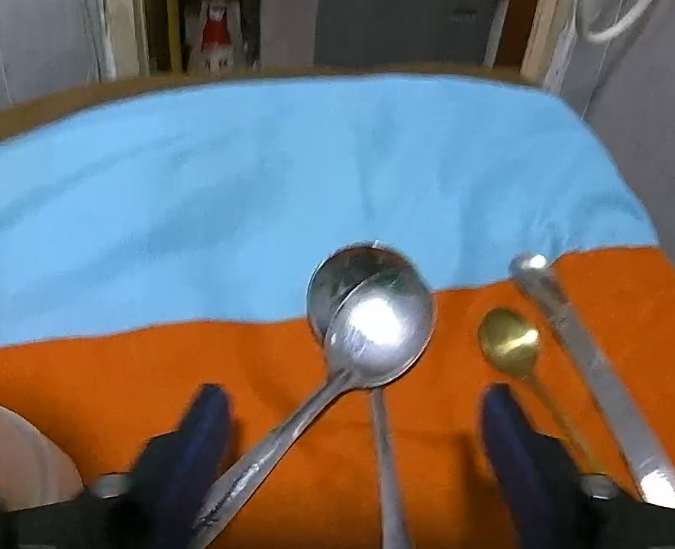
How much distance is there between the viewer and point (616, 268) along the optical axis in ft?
0.697

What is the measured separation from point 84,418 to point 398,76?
0.252m

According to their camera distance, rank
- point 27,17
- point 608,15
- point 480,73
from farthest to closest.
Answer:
point 608,15 → point 27,17 → point 480,73

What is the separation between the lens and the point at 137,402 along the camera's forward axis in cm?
14.2

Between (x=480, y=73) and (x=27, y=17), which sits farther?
(x=27, y=17)

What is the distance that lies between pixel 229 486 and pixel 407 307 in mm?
85

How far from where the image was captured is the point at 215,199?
202 mm

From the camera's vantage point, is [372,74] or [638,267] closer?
[638,267]

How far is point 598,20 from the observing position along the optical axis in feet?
2.190

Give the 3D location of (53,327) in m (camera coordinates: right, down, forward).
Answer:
(-0.106, 0.020, 0.151)

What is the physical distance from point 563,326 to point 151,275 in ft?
0.561

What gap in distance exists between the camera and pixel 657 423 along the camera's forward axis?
0.152 m

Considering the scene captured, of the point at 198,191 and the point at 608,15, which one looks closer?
the point at 198,191

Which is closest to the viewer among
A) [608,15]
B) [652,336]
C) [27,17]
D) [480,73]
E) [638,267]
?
[652,336]

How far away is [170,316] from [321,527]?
3.61 inches

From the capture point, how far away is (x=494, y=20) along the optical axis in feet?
3.426

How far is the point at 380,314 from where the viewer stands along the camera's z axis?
16.2 cm

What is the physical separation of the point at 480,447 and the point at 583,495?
74 mm

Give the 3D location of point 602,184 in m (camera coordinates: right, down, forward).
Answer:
(0.161, -0.055, 0.250)

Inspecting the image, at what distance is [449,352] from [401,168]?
0.102 m

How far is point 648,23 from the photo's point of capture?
602 millimetres

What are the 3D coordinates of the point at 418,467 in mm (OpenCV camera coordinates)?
(25, 61, 138)

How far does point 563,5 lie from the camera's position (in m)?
0.655
